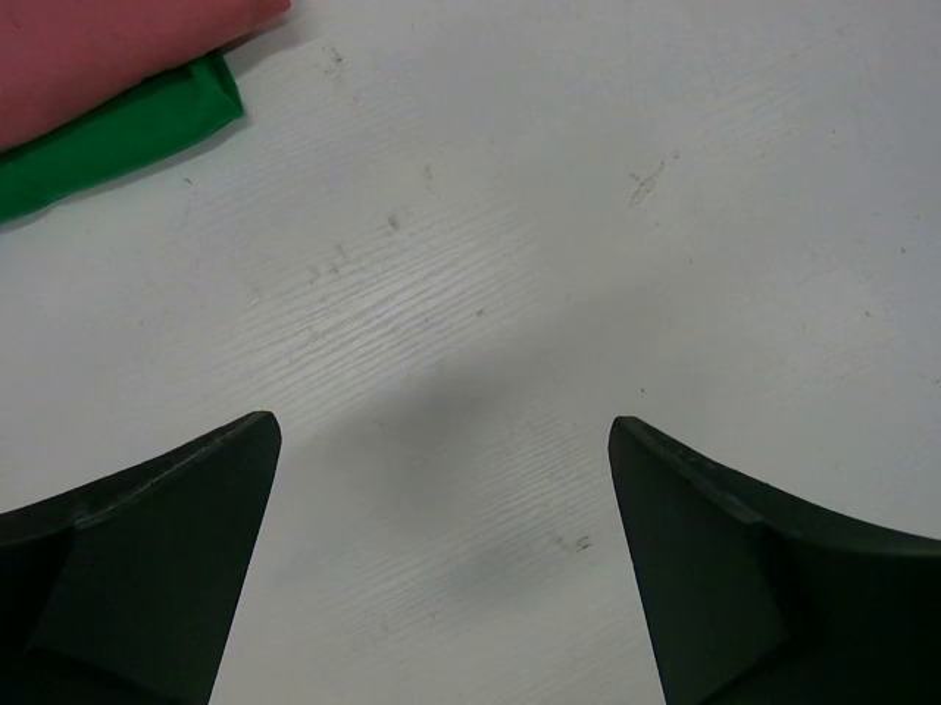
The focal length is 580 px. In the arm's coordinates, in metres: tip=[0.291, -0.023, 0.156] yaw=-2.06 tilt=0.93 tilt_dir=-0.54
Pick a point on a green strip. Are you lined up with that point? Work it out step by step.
Green strip: at (116, 140)
Spot straight below the gripper: (433, 407)
Offset right in the picture ≈ -0.145 m
Offset up in the picture ≈ 0.121 m
Picture right, in the arm's axes = (cos(yaw), sin(yaw)) = (cos(-2.06), sin(-2.06)) = (-0.470, -0.883)
Picture up, in the arm's axes = (-sin(yaw), cos(yaw)) = (0.883, -0.470)
Move = offset right × picture right + offset up × picture up = -0.145 × (-0.470, -0.883) + 0.121 × (0.883, -0.470) = (0.175, 0.071) m
Target = tip + move = (0.291, -0.023) + (0.175, 0.071) = (0.466, 0.048) m
Distance to move = √(0.175² + 0.071²) = 0.189 m
Lined up (within 0.02 m)? 0.189 ≥ 0.02, so no
